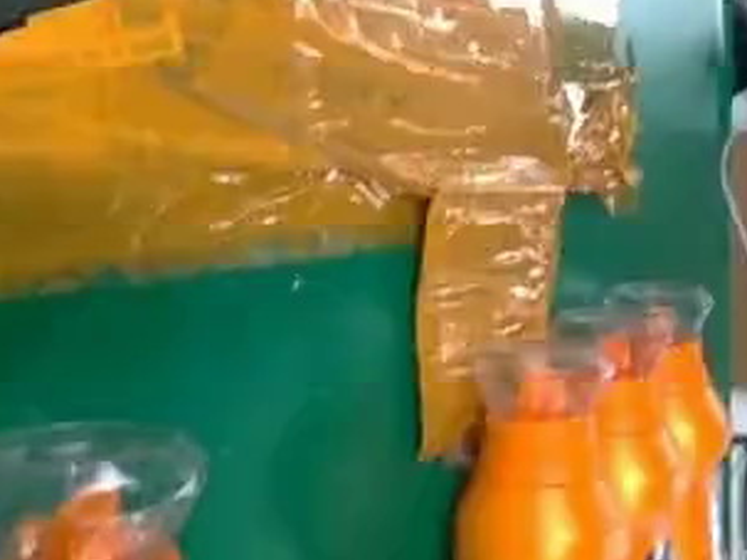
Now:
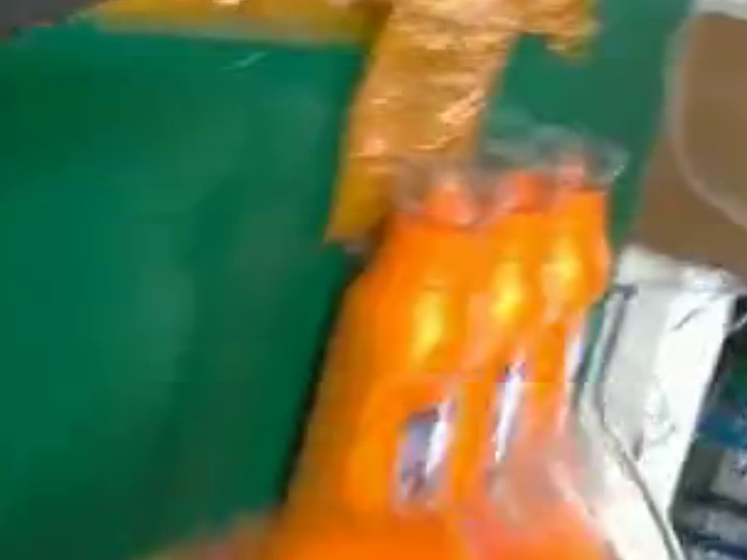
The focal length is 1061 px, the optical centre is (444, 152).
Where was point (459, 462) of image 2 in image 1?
out of view
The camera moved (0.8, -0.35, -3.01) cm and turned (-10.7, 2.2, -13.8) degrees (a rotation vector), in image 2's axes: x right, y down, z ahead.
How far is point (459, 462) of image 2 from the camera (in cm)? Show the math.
Match in image 1: out of view, so can't triangulate
Depth: about 53.5 cm
